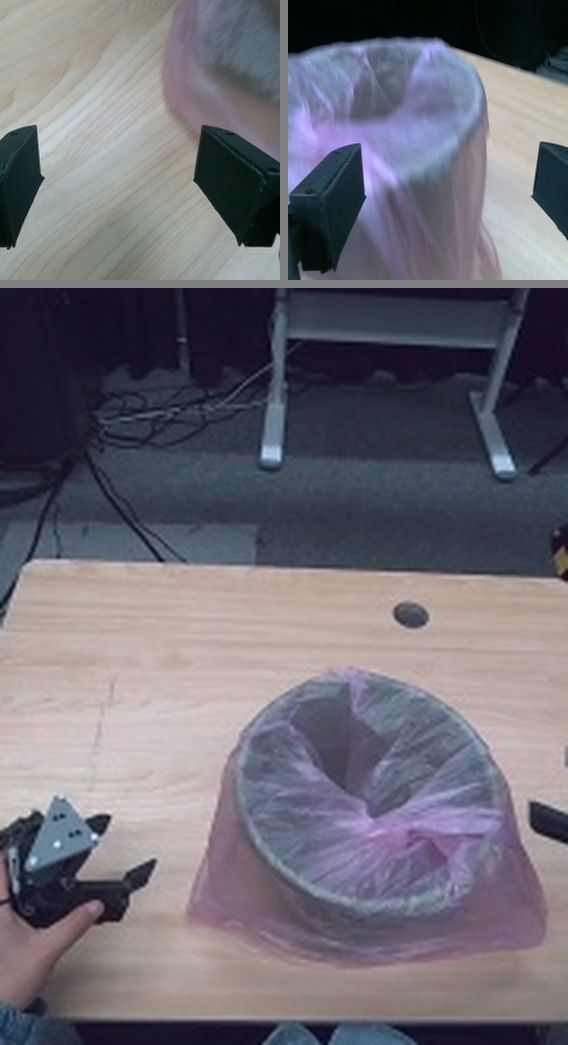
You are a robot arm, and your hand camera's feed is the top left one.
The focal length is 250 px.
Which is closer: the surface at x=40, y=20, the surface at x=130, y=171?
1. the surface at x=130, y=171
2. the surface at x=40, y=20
1
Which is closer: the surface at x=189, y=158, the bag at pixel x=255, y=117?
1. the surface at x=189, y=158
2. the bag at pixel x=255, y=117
1
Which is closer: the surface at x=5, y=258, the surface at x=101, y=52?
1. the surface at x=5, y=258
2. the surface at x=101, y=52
1
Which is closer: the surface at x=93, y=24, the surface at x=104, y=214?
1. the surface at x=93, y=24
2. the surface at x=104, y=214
2
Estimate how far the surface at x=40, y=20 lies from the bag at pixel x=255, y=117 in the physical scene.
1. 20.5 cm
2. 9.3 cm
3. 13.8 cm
1
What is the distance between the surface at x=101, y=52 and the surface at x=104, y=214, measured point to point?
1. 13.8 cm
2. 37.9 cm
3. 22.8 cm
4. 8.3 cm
1
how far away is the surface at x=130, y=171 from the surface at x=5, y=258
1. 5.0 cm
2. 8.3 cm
2
